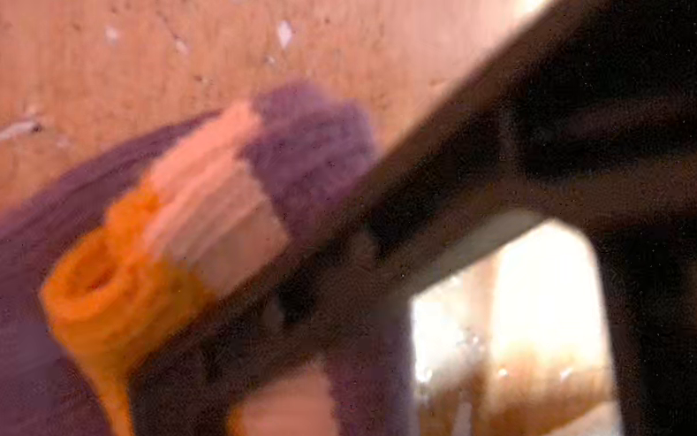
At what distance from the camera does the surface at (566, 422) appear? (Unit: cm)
around 13.2 centimetres
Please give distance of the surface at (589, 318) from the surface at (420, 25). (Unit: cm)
around 6.9 centimetres
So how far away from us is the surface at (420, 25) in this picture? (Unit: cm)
around 10.6 centimetres
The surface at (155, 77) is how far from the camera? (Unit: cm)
around 8.6 centimetres
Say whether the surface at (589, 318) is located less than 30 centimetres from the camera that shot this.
yep
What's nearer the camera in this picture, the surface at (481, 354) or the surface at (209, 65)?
the surface at (209, 65)
